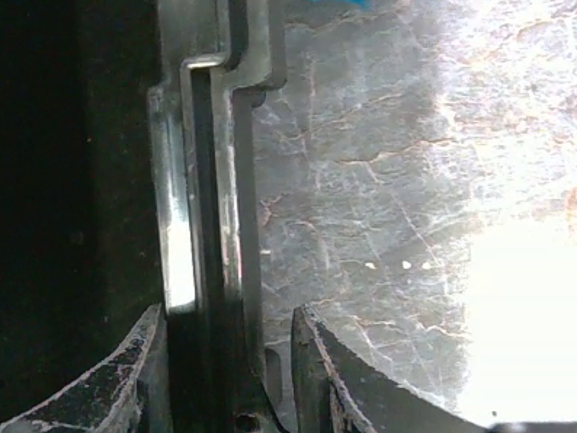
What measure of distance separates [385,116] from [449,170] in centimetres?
3.0

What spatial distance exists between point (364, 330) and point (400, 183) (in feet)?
0.193

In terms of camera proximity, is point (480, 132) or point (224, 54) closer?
point (224, 54)

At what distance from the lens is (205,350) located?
128 mm

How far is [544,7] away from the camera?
19.9 centimetres

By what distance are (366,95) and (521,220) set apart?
7.1cm

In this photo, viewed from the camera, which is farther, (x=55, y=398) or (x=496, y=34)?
(x=496, y=34)

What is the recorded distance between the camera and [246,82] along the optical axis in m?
0.125

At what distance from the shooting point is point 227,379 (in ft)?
0.430

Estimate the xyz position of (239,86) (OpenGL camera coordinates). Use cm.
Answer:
(-1.1, 2.8, -12.6)

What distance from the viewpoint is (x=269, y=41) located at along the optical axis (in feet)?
0.406

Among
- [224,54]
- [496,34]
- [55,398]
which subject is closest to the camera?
[55,398]

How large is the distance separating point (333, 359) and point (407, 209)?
12.2 cm

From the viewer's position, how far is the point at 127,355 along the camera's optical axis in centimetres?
10.3

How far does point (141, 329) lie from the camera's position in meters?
0.119

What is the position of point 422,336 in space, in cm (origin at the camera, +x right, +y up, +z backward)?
(5.1, -4.6, -22.0)

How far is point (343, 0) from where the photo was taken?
0.703 feet

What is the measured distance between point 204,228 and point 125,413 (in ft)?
0.181

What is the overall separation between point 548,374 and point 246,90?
15.8cm

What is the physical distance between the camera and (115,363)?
0.098 metres

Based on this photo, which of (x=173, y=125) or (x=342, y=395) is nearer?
(x=342, y=395)

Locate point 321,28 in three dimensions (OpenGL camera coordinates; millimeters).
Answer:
(12, 70, -217)

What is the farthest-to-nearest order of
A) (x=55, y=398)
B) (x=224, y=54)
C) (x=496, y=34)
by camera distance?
(x=496, y=34) → (x=224, y=54) → (x=55, y=398)
